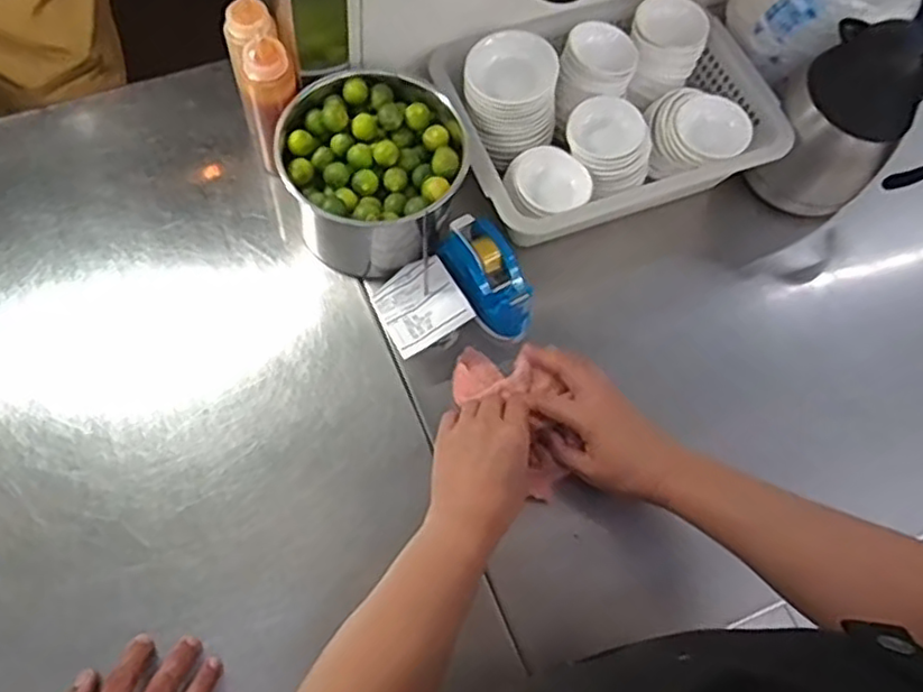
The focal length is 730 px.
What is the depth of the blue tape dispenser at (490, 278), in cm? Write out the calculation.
Opposite edges: (453, 220), (525, 335)
True span ≈ 12.9 cm
Span in the image = √((525 − 453)² + (335 − 220)²) = 136 px
Distance = focal length × true span / span in the image = 730 × 12.9 / 136 = 69.2 cm
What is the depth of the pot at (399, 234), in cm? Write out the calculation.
Opposite edges: (367, 68), (367, 279)
True span ≈ 20.8 cm
Span in the image = 279 − 68 = 211 px
Distance = focal length × true span / span in the image = 730 × 20.8 / 211 = 72.0 cm
